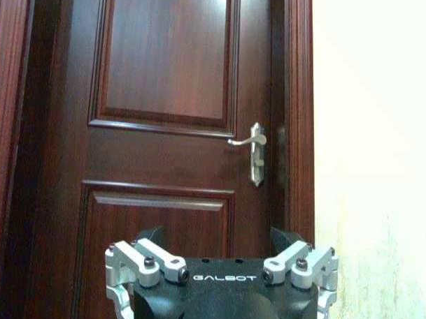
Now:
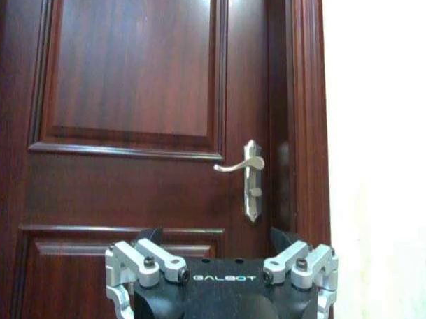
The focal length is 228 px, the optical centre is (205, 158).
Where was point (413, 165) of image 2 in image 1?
[383, 144]
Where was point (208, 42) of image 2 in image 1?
[223, 45]
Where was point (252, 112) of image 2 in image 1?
[258, 101]
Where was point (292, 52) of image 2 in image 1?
[289, 53]
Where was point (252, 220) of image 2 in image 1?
[256, 185]
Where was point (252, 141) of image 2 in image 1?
[257, 123]
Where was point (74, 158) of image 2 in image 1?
[121, 132]
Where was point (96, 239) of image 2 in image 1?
[137, 193]
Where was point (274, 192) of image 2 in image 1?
[274, 163]
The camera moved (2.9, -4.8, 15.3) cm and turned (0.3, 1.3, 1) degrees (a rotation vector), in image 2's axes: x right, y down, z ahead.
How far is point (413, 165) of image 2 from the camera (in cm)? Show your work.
Match in image 1: (383, 144)
Lens distortion: small
With the camera's turn undone = (383, 144) rotated by (-0.3, -1.3, -1) degrees = (375, 142)
Disparity in x = 375 - 413 = -38 px
Pixels from centre = 375 - 205 = 170 px
Depth = (focal length * move right - pixels from centre * move ahead) / disparity = (228 * 2.9 - 170 * 15.3) / (-38) = (661.2 - 2601) / (-38) = -1939.8 / (-38) = 51.0 cm
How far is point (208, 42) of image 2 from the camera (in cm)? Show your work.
Match in image 1: (223, 45)
Lens distortion: small, but non-square pixels can throw off triangulation
Depth ≈ 56.9 cm
